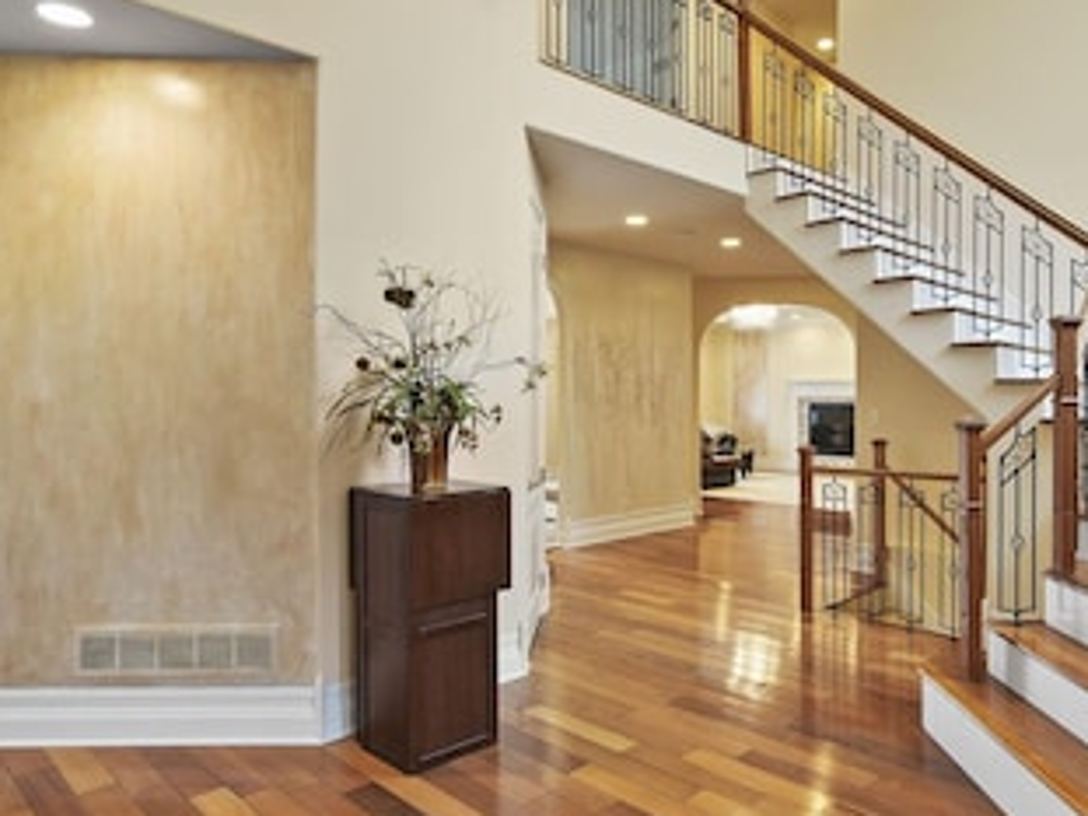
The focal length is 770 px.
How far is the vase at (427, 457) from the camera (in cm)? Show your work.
Edge pixels: (429, 427), (429, 494)
Physical size: about 26.7 cm
Size in the image = 494 - 427 = 67 px
Distance = focal length * physical size / size in the image = 770 * 26.7 / 67 = 306.9 cm
